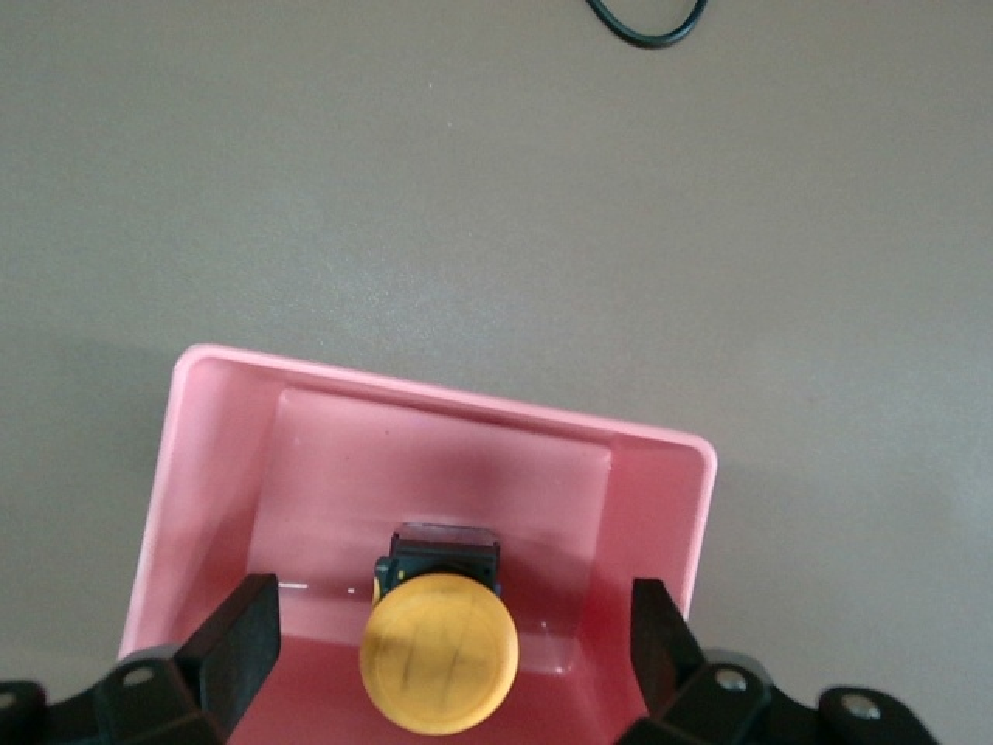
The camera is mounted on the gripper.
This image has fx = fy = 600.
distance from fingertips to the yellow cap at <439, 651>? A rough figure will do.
approx 2cm
